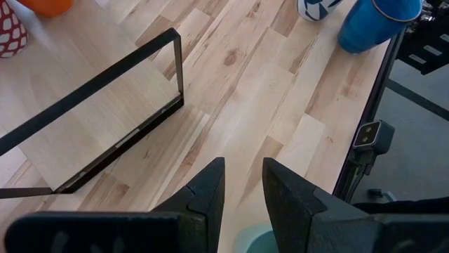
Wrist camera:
The in-plane displacement between the gripper axis and the blue mug at column 377, row 18 amounts to 9 inches right and 4 inches up.
The in-plane displacement between the gripper axis and the red-patterned mug at column 12, row 32 amounts to 11 inches left and 3 inches up.
In the pointing direction, the distance still to close between the jaws and the red-patterned mug at column 12, row 32 is 8 inches.
The depth at the blue mug at column 377, row 18 is 13 inches.
